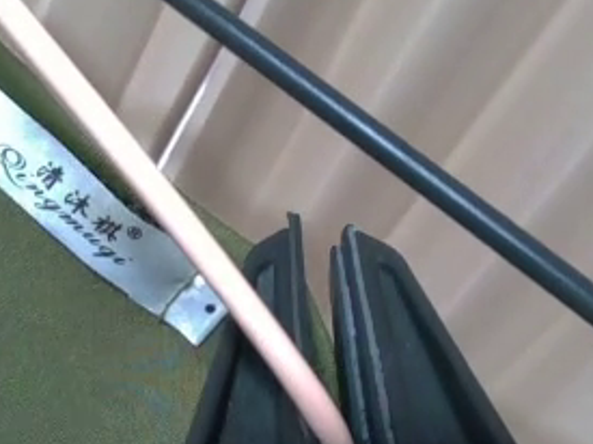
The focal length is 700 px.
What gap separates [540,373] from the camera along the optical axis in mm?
737

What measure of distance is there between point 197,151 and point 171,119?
4.7 centimetres

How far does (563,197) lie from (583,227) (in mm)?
34

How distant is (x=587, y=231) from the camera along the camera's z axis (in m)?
0.673

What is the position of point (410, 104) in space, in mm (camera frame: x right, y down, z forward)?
(109, -111, 695)

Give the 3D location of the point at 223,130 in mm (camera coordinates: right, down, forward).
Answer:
(-80, -99, 782)

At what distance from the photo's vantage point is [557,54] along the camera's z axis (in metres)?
0.632

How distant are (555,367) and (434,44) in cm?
34.9

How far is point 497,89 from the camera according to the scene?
658 mm

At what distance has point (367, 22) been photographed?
0.691m

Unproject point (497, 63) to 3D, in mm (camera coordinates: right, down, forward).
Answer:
(179, -140, 652)

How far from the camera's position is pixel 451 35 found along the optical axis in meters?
0.660

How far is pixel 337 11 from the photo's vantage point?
697 millimetres

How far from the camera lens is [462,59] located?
2.171 feet

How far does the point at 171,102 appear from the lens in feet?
2.613
